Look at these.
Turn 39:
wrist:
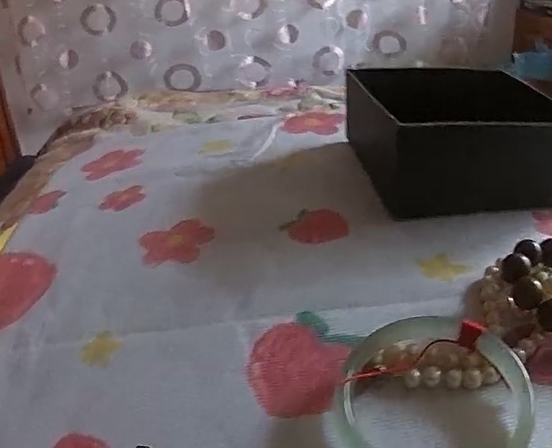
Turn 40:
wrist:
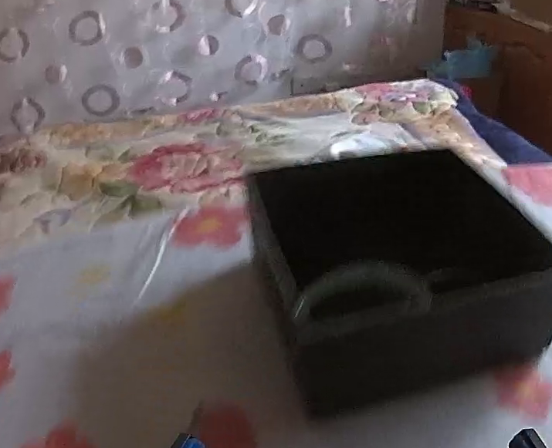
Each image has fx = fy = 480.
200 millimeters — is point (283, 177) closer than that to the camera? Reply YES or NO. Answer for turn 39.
NO
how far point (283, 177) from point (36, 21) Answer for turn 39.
2040 millimeters
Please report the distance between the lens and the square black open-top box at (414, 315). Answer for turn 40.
161 millimeters
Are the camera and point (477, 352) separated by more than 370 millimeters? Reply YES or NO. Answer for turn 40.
NO
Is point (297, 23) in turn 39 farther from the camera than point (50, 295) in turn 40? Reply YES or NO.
YES
